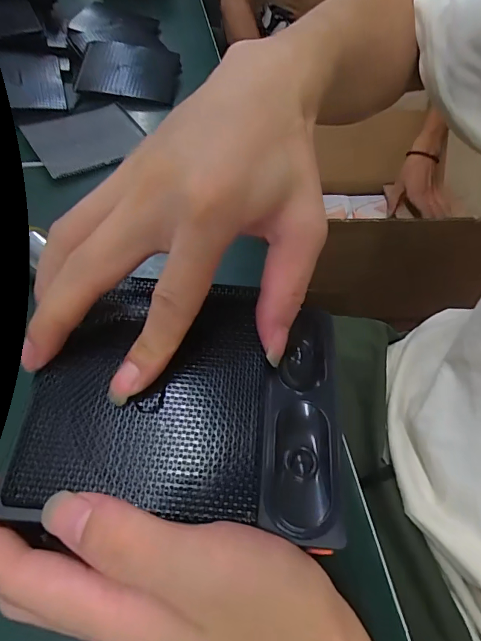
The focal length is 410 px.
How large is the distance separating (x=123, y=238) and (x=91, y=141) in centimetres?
31.7

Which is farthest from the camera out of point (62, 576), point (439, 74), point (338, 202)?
point (338, 202)

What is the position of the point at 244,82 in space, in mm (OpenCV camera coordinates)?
(2, -105, 182)

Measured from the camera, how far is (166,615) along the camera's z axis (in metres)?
0.133

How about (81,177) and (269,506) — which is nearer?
(269,506)

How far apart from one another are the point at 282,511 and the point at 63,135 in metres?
0.423

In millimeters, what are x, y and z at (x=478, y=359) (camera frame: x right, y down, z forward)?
(200, 33, 345)

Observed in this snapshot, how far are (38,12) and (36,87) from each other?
0.146 metres

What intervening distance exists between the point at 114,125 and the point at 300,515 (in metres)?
0.425

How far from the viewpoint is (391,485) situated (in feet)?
1.296

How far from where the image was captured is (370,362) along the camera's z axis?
0.474 metres

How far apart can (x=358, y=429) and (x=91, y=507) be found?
0.340 meters

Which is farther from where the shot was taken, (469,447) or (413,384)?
(413,384)

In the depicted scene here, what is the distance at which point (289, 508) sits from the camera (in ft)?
0.547

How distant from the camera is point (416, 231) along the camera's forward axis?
61.1cm

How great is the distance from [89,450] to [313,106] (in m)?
0.190

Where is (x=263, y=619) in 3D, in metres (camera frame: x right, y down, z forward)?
(0.007, 0.097, 0.134)

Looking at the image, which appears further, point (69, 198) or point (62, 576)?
point (69, 198)

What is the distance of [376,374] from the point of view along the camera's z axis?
466 mm

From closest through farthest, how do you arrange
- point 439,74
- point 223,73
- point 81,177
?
1. point 223,73
2. point 439,74
3. point 81,177

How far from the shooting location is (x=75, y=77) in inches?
19.53

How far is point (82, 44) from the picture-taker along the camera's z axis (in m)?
0.513

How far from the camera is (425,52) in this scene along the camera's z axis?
30.9 centimetres
